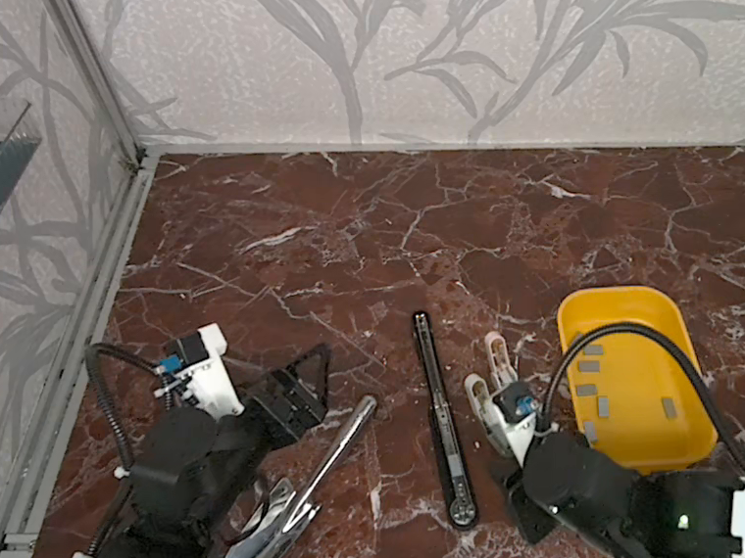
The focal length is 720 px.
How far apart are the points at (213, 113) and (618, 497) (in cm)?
92.1
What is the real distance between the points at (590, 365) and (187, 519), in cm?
56.7
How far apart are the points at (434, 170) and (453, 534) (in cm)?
58.1
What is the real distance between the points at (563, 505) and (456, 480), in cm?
30.3
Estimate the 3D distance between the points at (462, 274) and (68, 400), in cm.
56.6
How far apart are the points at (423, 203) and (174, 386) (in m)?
0.571
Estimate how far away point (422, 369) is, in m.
0.955
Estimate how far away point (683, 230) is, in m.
1.136
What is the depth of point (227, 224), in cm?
114.0
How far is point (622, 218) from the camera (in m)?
1.147
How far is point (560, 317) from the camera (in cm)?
95.3
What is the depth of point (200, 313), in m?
1.039
